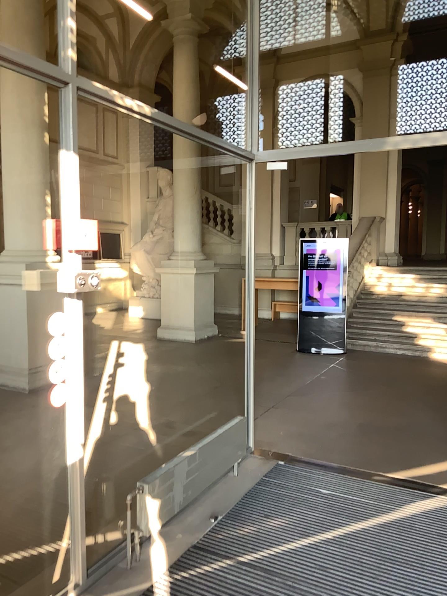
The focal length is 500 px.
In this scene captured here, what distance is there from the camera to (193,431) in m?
4.43

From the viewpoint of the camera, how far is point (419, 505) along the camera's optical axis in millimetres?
3096

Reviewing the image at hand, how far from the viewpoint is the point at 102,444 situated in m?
3.91

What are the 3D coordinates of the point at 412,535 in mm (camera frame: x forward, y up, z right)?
(2771, -1366, 1061)

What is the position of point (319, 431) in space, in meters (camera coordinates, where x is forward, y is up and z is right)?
(4.40, -1.24, 0.86)

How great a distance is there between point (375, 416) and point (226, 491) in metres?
2.11

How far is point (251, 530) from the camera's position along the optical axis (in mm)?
2811

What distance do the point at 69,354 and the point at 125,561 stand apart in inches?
46.1

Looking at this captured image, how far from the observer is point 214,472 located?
126 inches

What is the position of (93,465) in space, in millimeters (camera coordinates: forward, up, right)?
(3584, -1261, -937)

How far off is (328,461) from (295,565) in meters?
1.33

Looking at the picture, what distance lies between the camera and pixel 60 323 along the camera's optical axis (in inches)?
84.6

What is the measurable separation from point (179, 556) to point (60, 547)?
602 millimetres

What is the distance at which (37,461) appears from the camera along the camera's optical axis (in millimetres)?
3693

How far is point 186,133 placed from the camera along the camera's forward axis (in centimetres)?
289

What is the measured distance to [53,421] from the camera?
4496 millimetres
